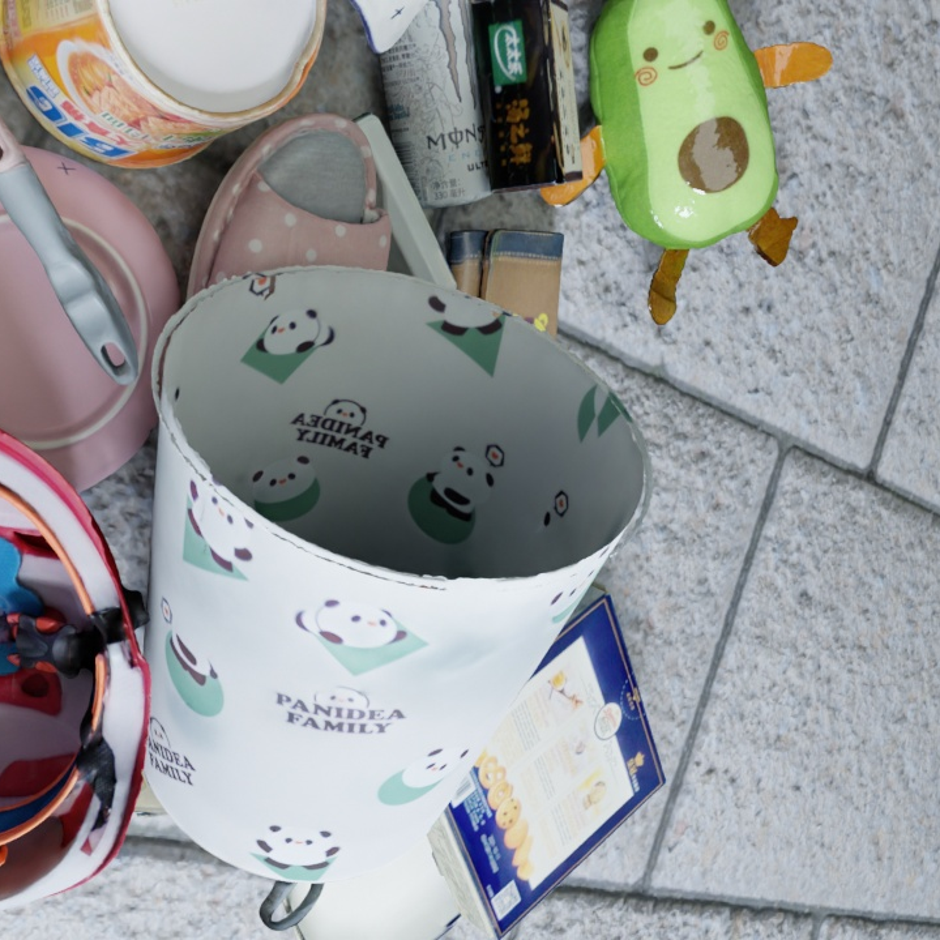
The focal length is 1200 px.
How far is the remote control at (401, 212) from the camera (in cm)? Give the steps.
Edge pixels: (367, 114), (436, 284)
True size across the line of sight ≈ 11.2 cm
Apparent size = √((436 - 367)² + (284 - 114)²) = 183 px
Distance = focal length × true size / apparent size = 1200 × 11.2 / 183 = 73.4 cm
